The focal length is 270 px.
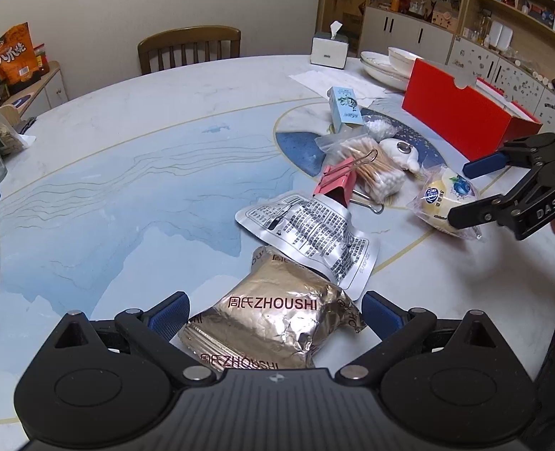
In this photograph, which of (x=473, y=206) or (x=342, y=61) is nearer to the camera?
(x=473, y=206)

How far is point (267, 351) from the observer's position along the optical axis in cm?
12.1

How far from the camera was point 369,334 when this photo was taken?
165 mm

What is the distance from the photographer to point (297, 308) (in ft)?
0.43

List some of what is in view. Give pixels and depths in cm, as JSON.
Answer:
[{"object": "silver printed sachet", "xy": [314, 235], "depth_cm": 19.9}, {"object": "pink binder clip", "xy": [335, 182], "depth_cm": 23.2}, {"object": "table", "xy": [118, 177], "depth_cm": 25.3}, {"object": "gold foil packet", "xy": [275, 320], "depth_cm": 12.7}]

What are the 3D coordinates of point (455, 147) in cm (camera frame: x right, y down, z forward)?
(29.8, -13.2, 36.4)

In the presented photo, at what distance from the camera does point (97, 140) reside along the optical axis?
1.000ft

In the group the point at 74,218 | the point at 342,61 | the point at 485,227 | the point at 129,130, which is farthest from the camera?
the point at 342,61

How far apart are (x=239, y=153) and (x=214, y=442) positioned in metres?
0.28

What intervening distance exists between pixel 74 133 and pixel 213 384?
1.486 feet

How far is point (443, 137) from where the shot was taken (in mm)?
382

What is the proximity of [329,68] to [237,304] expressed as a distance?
61.9cm

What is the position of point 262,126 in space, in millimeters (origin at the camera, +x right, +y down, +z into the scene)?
(-20, -129, 334)

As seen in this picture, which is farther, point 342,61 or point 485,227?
point 342,61

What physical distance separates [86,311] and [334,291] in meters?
0.18

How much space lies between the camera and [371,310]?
0.12 m

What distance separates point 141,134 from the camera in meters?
0.31

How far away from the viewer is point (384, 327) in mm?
106
